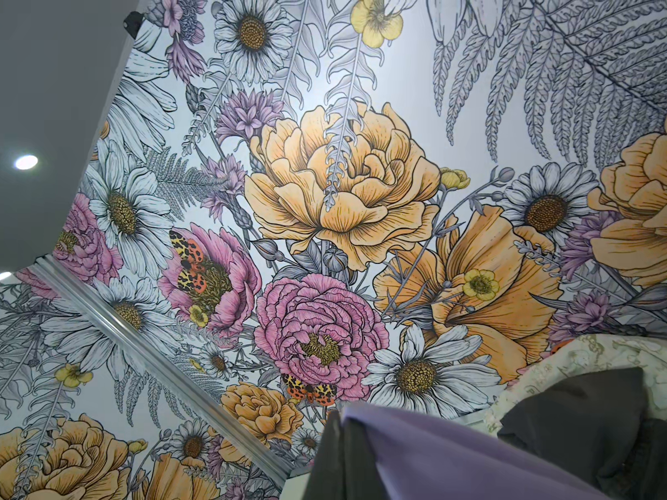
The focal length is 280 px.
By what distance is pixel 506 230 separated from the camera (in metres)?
0.440

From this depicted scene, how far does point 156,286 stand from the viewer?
2.440ft

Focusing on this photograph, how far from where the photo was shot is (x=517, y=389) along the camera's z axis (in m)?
0.504

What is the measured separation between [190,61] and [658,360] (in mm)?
807

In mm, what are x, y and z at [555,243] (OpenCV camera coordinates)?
(348, -9, 426)

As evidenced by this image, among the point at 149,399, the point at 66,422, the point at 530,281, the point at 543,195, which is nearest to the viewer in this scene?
the point at 543,195

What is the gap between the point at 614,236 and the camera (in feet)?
1.312

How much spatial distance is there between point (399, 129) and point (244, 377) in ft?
2.367

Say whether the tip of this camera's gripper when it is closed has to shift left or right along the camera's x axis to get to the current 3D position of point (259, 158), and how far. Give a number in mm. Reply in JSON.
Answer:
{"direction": "left", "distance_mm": 135}

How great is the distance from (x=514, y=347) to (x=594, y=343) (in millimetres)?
119

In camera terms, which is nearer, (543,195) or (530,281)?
(543,195)

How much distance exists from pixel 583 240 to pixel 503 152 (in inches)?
7.06

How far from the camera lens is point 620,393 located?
337 millimetres

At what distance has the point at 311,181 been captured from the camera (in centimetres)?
51.1

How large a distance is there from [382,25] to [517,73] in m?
0.188

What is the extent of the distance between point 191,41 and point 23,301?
750mm

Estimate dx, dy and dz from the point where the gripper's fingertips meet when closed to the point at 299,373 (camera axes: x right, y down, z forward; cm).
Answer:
(-9.1, 24.9, 63.0)

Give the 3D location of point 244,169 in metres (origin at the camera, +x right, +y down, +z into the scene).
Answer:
(-0.168, -0.140, 0.542)

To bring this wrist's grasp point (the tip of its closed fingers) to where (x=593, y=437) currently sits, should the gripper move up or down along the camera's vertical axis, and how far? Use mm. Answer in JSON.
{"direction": "down", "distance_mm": 151}

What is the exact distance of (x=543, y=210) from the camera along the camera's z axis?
41.4 cm

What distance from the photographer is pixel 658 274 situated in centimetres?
40.2

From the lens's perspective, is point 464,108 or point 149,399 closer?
point 464,108

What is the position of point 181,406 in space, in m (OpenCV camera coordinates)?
(-0.460, 0.444, 0.844)

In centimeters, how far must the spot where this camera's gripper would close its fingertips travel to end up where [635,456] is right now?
41.0

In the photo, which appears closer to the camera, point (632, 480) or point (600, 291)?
point (632, 480)

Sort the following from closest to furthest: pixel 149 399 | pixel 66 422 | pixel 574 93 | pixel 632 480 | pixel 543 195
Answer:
1. pixel 632 480
2. pixel 574 93
3. pixel 543 195
4. pixel 66 422
5. pixel 149 399

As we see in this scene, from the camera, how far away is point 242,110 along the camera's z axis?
49.8cm
